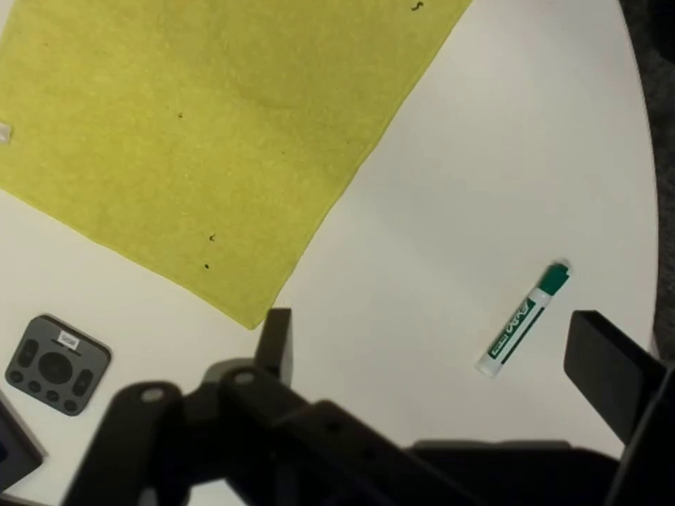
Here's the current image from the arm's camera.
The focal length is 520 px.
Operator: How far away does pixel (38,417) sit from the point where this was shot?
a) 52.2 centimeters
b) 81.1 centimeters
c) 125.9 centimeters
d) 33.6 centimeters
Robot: a
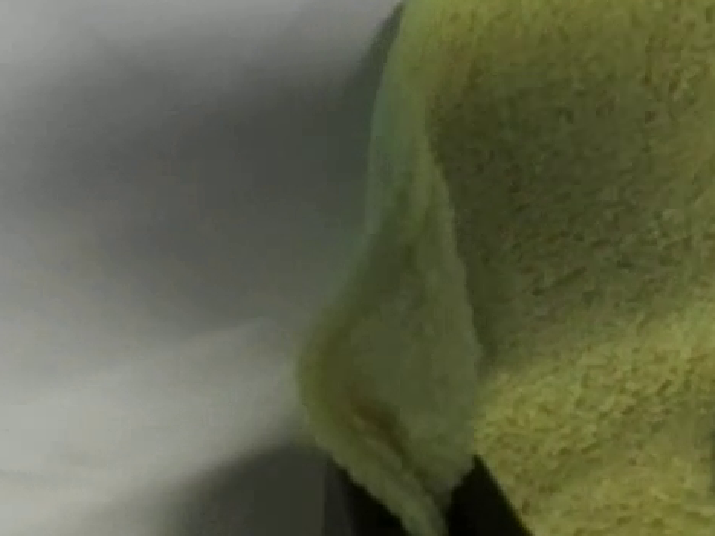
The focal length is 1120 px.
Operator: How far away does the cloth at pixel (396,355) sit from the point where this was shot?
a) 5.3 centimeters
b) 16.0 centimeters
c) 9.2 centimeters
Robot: b
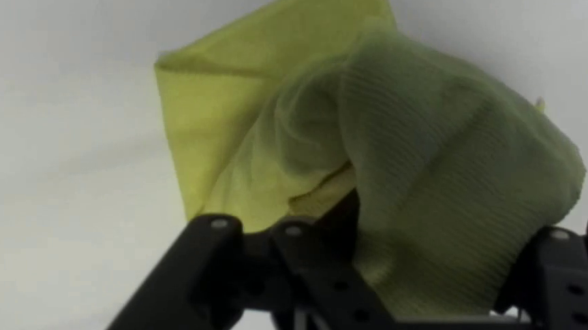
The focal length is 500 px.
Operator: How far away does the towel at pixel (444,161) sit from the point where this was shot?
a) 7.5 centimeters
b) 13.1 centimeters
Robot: b
